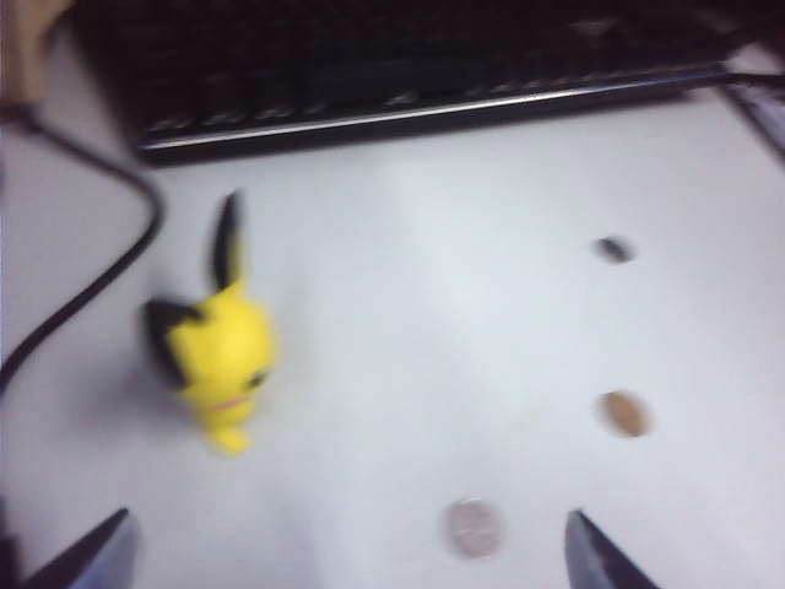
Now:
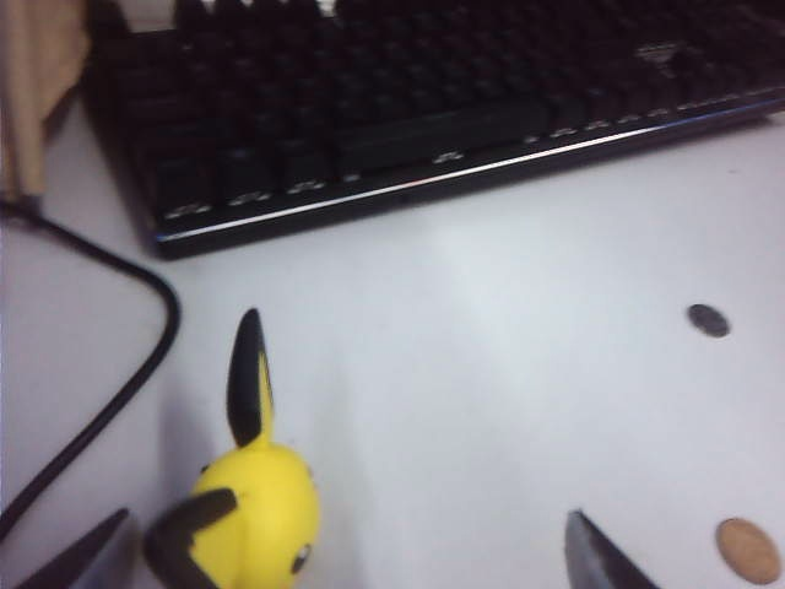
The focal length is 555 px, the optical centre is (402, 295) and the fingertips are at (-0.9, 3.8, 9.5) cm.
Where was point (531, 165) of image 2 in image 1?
[474, 114]
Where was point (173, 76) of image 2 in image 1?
[155, 9]
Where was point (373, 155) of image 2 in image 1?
[334, 90]
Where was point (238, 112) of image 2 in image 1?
[215, 44]
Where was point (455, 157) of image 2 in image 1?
[405, 101]
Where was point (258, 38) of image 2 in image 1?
out of view
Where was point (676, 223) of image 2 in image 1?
[596, 174]
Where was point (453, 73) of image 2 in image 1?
[407, 27]
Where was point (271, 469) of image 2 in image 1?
[239, 307]
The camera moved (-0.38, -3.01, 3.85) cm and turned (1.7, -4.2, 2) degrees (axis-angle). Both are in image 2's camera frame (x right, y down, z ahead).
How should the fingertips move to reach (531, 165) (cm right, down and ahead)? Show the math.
In image 1: (474, 114)
Lens distortion: small
Corrected for the turn = (474, 114) rotated by (-1.7, 4.2, -2) degrees = (509, 127)
Disparity in y = 127 - 165 = -38 px
Pixels from centre = 127 - 295 = -168 px
Depth = (focal length · move down - pixels from centre · move ahead) / disparity = (555 · (-3.01) - (-168) · 3.85) / (-38) = (-1670.55 - (-646.8)) / (-38) = -1023.75 / (-38) = 26.9 cm
Right of the camera = (x - centre x) · depth / focal length = (531 - 402) · 26.9 / 555 = 6.3 cm
Down from the camera = (y - centre y) · depth / focal length = (165 - 295) · 26.9 / 555 = -6.3 cm
From the fingertips = (right, down, depth) - fingertips = (6.3, -6.3, 26.9) - (-0.9, 3.8, 9.5) = (7.2, -10.1, 17.4) cm
Would closing now pinch that exact spot? no
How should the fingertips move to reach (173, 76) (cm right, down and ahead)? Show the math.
In image 1: (155, 9)
Lens distortion: small
Corrected for the turn = (155, 9) rotated by (-1.7, 4.2, -2) degrees = (196, 45)
Disparity in y = 45 - 76 = -31 px
Pixels from centre = 45 - 295 = -250 px
Depth = (focal length · move down - pixels from centre · move ahead) / disparity = (555 · (-3.01) - (-250) · 3.85) / (-31) = (-1670.55 - (-962.5)) / (-31) = -708.05 / (-31) = 22.8 cm
Right of the camera = (x - centre x) · depth / focal length = (173 - 402) · 22.8 / 555 = -9.4 cm
Down from the camera = (y - centre y) · depth / focal length = (76 - 295) · 22.8 / 555 = -9.0 cm
From the fingertips = (right, down, depth) - fingertips = (-9.4, -9.0, 22.8) - (-0.9, 3.8, 9.5) = (-8.5, -12.8, 13.3) cm
Would closing now pinch that exact spot? no
